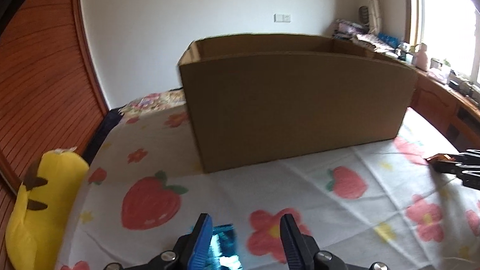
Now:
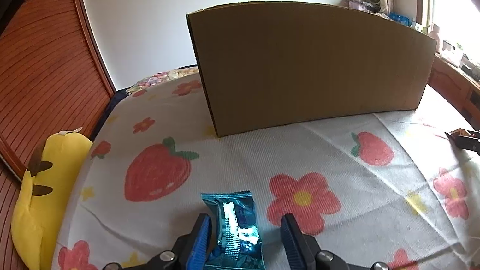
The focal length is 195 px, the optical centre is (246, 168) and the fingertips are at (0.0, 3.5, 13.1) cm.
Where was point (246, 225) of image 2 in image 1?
[229, 254]
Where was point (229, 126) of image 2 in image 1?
[215, 164]
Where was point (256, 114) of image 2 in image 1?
[239, 154]
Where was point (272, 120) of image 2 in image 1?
[254, 158]
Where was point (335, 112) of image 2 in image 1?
[313, 148]
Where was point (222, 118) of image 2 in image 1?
[209, 157]
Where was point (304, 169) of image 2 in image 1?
[281, 205]
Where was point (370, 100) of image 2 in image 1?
[348, 134]
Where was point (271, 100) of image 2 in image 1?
[253, 142]
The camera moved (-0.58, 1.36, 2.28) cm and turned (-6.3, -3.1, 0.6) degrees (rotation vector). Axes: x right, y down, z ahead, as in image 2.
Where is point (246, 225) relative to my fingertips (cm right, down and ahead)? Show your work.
In image 1: (229, 254)
Lens distortion: small
With the camera's turn undone = (229, 254) rotated by (6.3, 3.1, -0.6) degrees = (241, 229)
Shift in x = 241 − 246 = -5 px, too small to triangulate
Depth ≈ 11.7 cm
Right of the camera = (x − centre x) × depth / focal length = (246 − 246) × 11.7 / 195 = 0.0 cm
Down from the camera = (y − centre y) × depth / focal length = (225 − 168) × 11.7 / 195 = 3.4 cm
Offset = (right, down, depth) − fingertips = (0.0, 3.4, 11.7) − (0.0, 3.5, 13.1) = (0.0, -0.1, -1.4) cm
Is that point where the fingertips would close? yes
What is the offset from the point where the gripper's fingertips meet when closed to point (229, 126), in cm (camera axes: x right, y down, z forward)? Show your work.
In image 1: (215, 164)
Lens distortion: small
With the camera's turn undone = (215, 164) rotated by (6.3, 3.1, -0.6) degrees = (225, 143)
Shift in y = 143 − 126 = 17 px
Pixels from centre = 143 − 168 = -25 px
Depth = (focal length × move down − pixels from centre × move ahead) / shift = (195 × 1.36 − (-25) × 2.28) / 17 = (265.2 − (-57)) / 17 = 322.2 / 17 = 19.0 cm
Right of the camera = (x − centre x) × depth / focal length = (229 − 246) × 19.0 / 195 = -1.7 cm
Down from the camera = (y − centre y) × depth / focal length = (126 − 168) × 19.0 / 195 = -4.1 cm
Offset = (right, down, depth) − fingertips = (-1.7, -4.1, 19.0) − (0.0, 3.5, 13.1) = (-1.7, -7.6, 5.9) cm
Is that point where the fingertips would close? no
